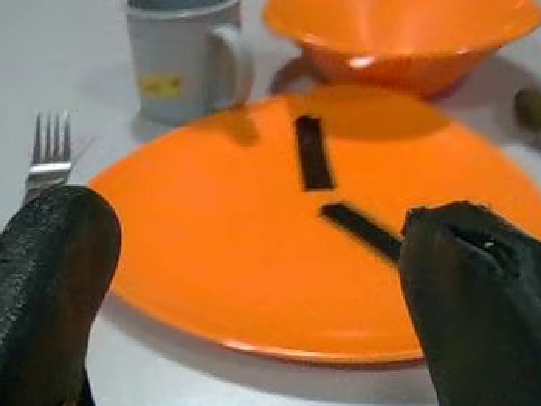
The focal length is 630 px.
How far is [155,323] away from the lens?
0.926ft

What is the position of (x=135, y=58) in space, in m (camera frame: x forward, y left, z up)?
(0.416, 0.091, 0.098)

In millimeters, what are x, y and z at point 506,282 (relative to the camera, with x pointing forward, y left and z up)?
(75, -26, -9)

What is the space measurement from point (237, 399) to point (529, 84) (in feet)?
1.092

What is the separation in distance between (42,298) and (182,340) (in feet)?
0.703

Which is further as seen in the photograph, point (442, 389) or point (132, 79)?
point (132, 79)

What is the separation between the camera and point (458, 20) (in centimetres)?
49.1

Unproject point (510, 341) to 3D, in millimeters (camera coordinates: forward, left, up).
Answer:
(74, -26, -15)

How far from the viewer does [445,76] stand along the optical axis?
414mm

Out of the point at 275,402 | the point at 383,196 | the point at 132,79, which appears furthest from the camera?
the point at 132,79

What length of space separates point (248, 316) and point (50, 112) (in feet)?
0.869

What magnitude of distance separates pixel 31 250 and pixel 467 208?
0.058 metres

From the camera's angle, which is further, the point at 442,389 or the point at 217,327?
the point at 217,327

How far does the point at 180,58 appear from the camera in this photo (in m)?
0.396

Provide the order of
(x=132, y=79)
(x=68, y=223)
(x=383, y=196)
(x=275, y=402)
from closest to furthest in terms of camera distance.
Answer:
(x=68, y=223)
(x=275, y=402)
(x=383, y=196)
(x=132, y=79)

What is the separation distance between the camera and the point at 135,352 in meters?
0.269

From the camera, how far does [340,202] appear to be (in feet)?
1.140

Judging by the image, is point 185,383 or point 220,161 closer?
point 185,383

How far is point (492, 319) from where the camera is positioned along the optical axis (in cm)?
7.7

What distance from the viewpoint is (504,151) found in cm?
39.7

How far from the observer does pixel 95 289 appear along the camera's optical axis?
0.292 ft

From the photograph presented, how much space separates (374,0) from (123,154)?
9.75 inches
